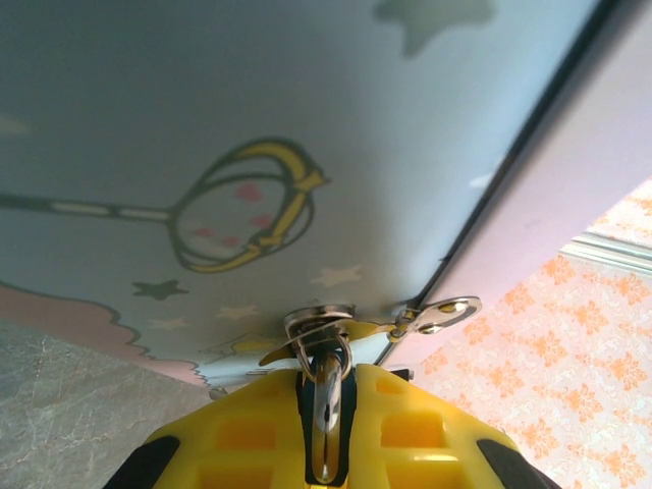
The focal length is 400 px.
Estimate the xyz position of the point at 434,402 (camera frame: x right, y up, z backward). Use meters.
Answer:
(0.021, -0.029, -0.073)

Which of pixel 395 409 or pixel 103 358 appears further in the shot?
pixel 103 358

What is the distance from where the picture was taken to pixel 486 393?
0.646 m

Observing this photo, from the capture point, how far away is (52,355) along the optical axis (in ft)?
0.449

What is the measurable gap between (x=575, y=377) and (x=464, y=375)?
180 millimetres

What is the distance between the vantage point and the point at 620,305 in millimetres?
684

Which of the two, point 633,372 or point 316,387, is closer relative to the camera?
point 316,387

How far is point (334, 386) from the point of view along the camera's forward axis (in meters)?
0.069

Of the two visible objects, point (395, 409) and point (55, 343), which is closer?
point (395, 409)

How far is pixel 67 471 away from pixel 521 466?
18.0 centimetres

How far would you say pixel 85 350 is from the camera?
0.153m

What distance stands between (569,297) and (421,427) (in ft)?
2.479

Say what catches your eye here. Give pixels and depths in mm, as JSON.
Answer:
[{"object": "round silver fitting", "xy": [316, 322], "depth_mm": 74}]

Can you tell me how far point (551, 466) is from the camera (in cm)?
60.5

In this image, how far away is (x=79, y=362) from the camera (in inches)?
5.96

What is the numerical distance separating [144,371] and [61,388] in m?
0.056

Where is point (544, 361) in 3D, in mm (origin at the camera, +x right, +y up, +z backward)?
(371, -192, -661)

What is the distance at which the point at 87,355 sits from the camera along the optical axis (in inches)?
6.07
